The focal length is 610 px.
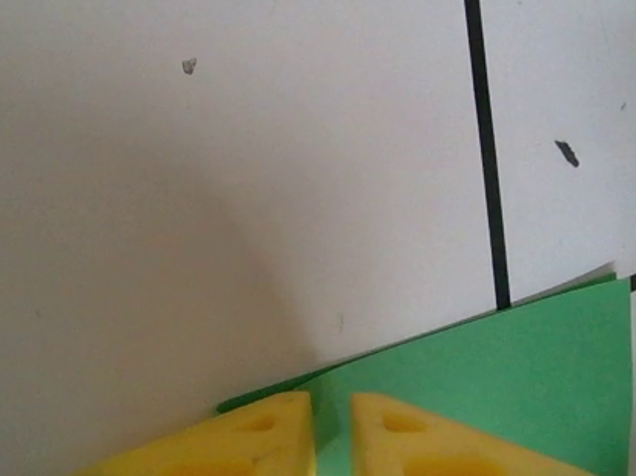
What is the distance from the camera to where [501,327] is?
118 millimetres

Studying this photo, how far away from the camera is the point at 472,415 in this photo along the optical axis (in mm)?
116

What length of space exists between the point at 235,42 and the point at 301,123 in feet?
0.051

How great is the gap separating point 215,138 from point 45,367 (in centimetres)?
3.7

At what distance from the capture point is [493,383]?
0.389ft

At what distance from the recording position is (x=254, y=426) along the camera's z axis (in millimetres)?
81

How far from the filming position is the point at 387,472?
6.9 centimetres

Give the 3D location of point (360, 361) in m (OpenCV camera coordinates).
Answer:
(0.007, 0.020, 0.101)

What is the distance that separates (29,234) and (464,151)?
0.073m

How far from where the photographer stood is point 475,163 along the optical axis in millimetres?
111

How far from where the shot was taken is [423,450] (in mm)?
73

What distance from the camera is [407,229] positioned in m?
0.104

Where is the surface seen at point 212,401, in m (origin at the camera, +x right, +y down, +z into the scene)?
(-0.015, 0.023, 0.088)

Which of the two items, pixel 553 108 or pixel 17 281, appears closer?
pixel 17 281

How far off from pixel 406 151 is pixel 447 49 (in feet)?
0.067

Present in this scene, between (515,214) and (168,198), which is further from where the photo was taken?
(515,214)

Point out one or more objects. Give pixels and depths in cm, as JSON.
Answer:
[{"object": "green paper", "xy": [520, 366], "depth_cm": 12.2}]

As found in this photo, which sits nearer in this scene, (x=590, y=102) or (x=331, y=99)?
(x=331, y=99)
